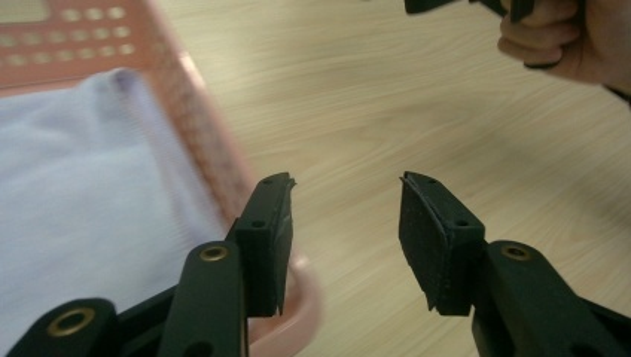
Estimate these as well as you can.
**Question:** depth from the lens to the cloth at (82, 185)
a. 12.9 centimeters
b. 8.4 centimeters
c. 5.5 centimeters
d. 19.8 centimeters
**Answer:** d

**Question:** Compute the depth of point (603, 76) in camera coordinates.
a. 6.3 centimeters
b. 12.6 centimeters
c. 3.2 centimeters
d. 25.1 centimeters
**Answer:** d

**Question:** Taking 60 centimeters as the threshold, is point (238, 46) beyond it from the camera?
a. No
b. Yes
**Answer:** a

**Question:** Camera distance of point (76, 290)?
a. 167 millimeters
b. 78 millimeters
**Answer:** a

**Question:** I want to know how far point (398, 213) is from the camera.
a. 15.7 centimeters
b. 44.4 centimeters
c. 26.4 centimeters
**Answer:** c

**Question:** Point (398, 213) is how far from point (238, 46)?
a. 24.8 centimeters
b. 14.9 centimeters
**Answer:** a

